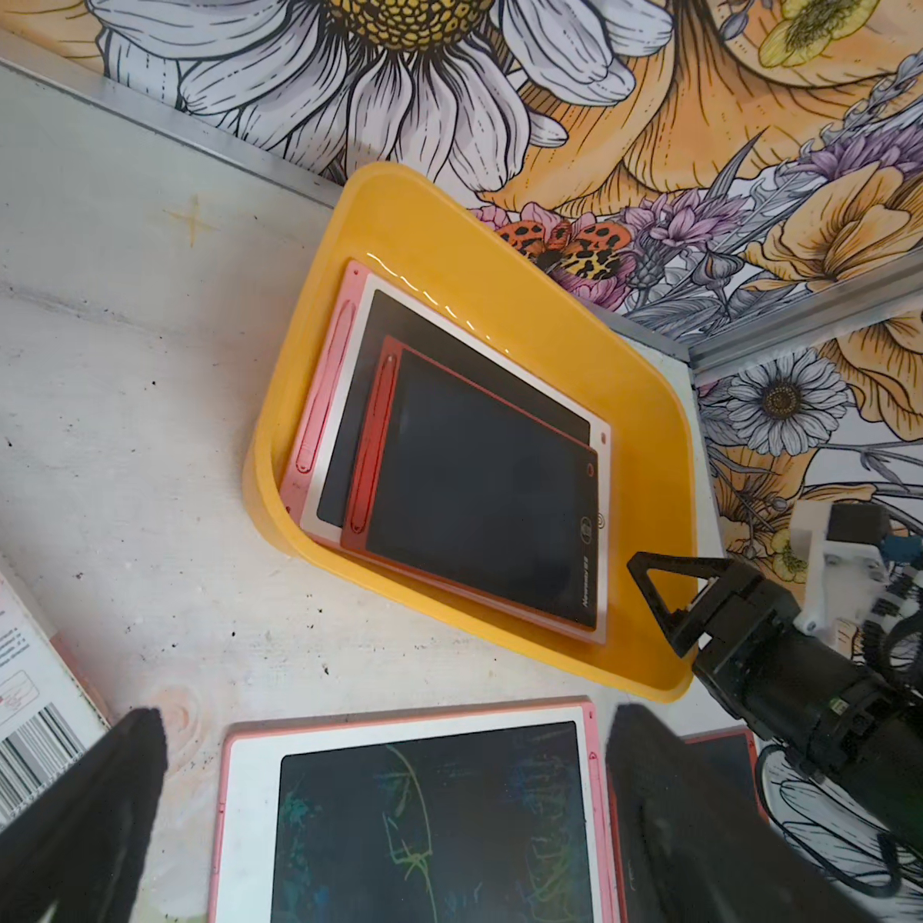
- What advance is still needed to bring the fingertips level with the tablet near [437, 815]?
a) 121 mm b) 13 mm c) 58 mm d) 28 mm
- a
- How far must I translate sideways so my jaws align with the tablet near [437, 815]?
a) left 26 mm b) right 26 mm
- b
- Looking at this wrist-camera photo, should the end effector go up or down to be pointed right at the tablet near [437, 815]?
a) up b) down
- b
